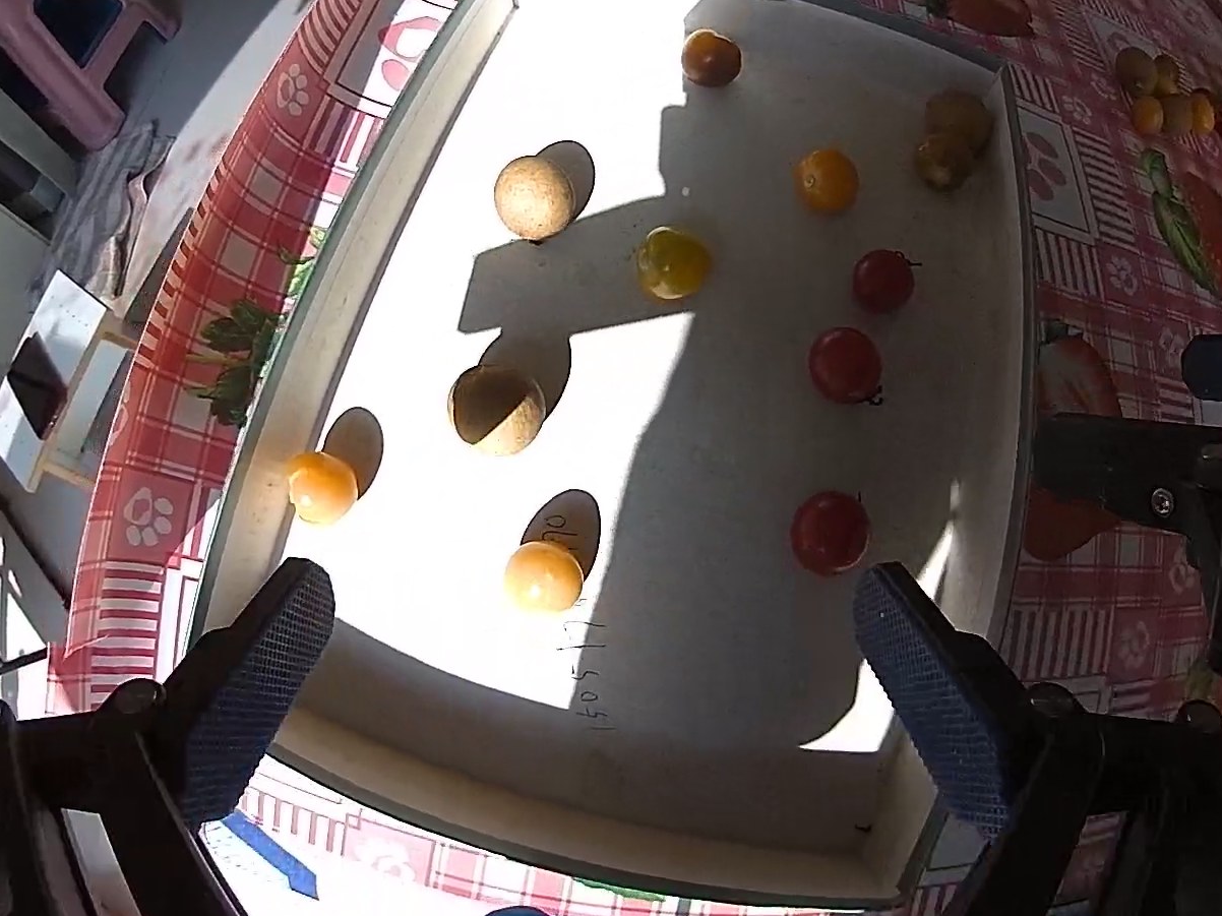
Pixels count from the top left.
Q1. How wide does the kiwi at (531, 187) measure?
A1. Something like 2.4 cm.

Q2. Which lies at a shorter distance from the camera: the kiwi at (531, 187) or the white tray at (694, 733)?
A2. The white tray, it seems.

